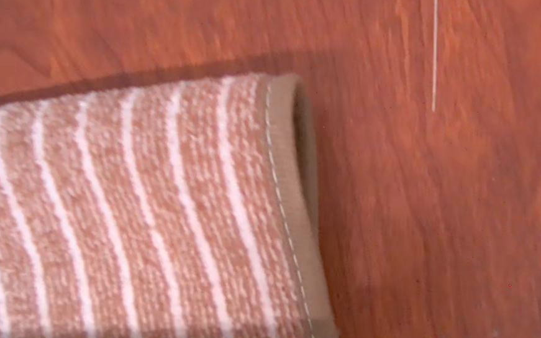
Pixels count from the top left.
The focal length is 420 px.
the depth at pixel (344, 123)?
=> ~125 millimetres
Find the depth of pixel (270, 209).
=> ~114 millimetres
distance camera pixel (143, 48)
=> ~150 millimetres
Does pixel (452, 309) appear deeper in the image than pixel (120, 97)? (yes/no)
=> no
What distance separates pixel (328, 132) from the camera?
=> ~126 millimetres
Measure the straight-line distance from pixel (328, 132) to pixel (120, 97).
=> ~60 millimetres
How far off is pixel (374, 82) from whoever took this picture?
=> ~125 millimetres
